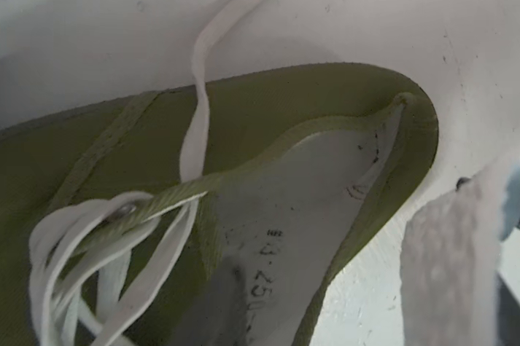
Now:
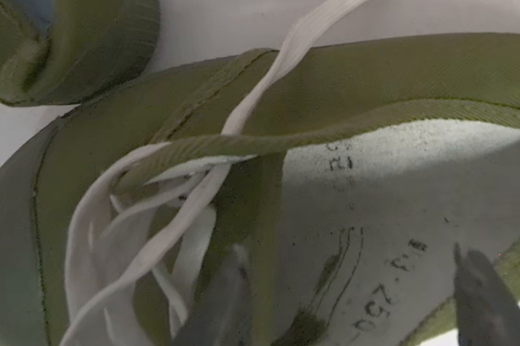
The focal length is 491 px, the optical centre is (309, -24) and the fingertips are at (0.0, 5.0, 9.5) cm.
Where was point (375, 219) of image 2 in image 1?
[236, 222]
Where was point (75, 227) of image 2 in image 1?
[52, 293]
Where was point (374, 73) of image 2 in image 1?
[269, 102]
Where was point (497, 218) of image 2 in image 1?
[326, 198]
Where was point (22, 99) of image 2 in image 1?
out of view
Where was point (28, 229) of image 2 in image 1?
out of view
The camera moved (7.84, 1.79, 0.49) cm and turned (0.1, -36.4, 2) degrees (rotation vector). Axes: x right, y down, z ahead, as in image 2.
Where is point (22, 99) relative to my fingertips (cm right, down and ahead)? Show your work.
Same point in image 1: out of view, so can't triangulate
Estimated depth: about 18.2 cm
Right of the camera: about -10.7 cm
Down from the camera: about 4.3 cm
From the fingertips = (right, down, depth) - fingertips = (-10.7, 4.3, 18.2) - (0.0, 5.0, 9.5) = (-10.7, -0.7, 8.7) cm
Between the fingers? no
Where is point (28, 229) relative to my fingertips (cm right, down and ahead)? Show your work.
Same point in image 1: out of view, so can't triangulate
Estimated depth: about 18.1 cm
Right of the camera: about -10.5 cm
Down from the camera: about 8.8 cm
From the fingertips = (right, down, depth) - fingertips = (-10.5, 8.8, 18.1) - (0.0, 5.0, 9.5) = (-10.5, 3.8, 8.6) cm
Between the fingers? no
